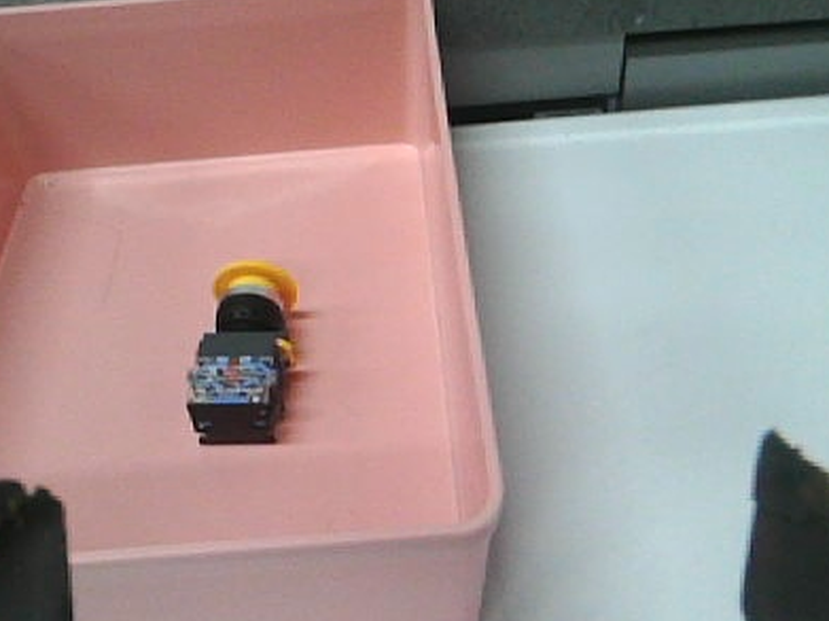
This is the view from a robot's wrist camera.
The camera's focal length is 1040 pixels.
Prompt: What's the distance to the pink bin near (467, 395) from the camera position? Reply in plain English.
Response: Approximately 356 mm.

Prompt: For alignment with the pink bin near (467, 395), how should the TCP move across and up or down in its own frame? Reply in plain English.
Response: The gripper should go 26 mm to the right and 97 mm down.

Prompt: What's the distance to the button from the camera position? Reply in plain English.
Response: Approximately 442 mm.

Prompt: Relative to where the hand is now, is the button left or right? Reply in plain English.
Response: I'd say left.

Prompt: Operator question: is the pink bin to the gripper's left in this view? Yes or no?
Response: no

